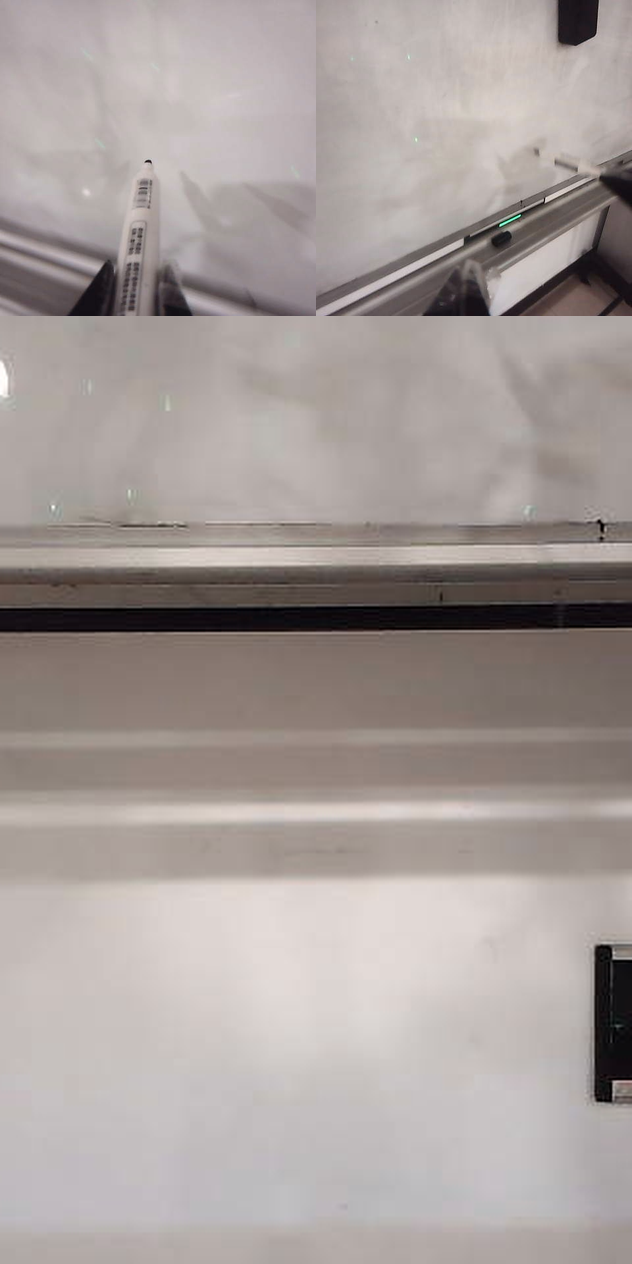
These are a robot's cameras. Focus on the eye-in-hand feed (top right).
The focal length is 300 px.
Query: Find the depth of the black block at <578, 20>.
(a) 14.8 in
(b) 6.6 in
(c) 9.9 in
(d) 22.1 in
Result: (a) 14.8 in
Query: In this picture, how far from the camera is the tray at <564, 212>?
(a) 45.4 in
(b) 10.8 in
(c) 22.1 in
Result: (c) 22.1 in
Query: Check the photo: how much farther is the green light at <510, 221> than the marker at <571, 163>?
(a) 14.6 in
(b) 7.0 in
Result: (b) 7.0 in
Query: Please report the distance between the lens and point <337, 49>.
(a) 10.0 in
(b) 20.0 in
(c) 5.0 in
(d) 39.9 in
Result: (a) 10.0 in
Query: What's the camera's distance to point <431, 235>?
(a) 16.8 in
(b) 3.8 in
(c) 8.0 in
(d) 35.4 in
Result: (a) 16.8 in
